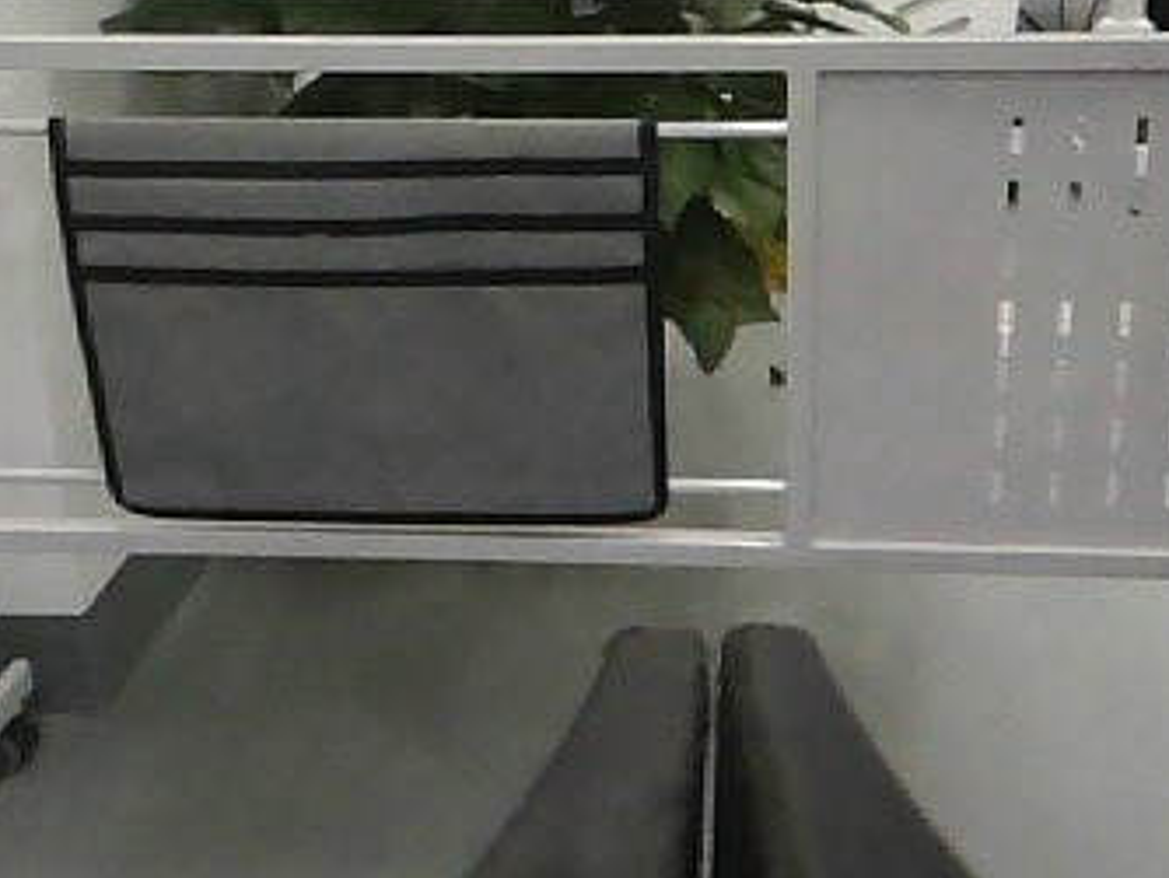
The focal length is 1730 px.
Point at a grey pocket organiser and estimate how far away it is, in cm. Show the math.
Position in the image: (351, 323)
Opposite edges: (78, 320), (659, 320)
Span in pixels = 659 - 78 = 581 px
Real span ~ 39.9 cm
Distance = focal length * real span / span in pixels = 1730 * 39.9 / 581 = 118.8 cm
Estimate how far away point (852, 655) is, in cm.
182.0
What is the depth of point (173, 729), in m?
1.742
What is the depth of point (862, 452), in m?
1.196
